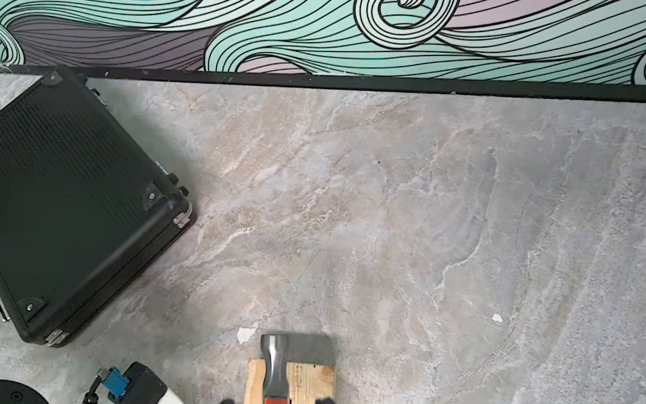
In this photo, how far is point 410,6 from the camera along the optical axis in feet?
1.522

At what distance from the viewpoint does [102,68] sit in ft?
1.921

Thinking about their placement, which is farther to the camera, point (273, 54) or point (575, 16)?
point (273, 54)

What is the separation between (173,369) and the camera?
37.2 cm

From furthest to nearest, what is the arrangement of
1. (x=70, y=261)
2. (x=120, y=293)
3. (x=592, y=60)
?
1. (x=592, y=60)
2. (x=120, y=293)
3. (x=70, y=261)

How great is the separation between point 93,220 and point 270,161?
8.53 inches

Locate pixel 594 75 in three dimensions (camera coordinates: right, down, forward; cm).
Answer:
(32.9, -14.6, 52.3)

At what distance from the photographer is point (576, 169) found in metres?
0.460

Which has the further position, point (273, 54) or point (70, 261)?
point (273, 54)

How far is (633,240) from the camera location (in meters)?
0.425

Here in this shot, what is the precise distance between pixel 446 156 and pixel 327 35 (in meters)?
0.211

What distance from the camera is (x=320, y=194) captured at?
45.5 cm

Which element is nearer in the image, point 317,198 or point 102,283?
point 102,283

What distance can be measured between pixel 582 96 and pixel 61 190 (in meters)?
0.644

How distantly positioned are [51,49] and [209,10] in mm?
311

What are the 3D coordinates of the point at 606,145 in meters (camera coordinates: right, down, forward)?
(0.308, -0.058, 0.470)

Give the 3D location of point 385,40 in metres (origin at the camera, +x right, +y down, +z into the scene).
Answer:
(0.075, -0.193, 0.503)

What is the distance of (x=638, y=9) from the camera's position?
446 mm

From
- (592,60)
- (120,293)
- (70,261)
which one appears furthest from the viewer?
(592,60)

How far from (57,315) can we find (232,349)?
7.14 inches

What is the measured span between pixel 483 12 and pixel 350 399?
0.418m

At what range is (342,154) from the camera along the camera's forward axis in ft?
1.566

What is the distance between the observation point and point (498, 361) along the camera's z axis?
0.377m
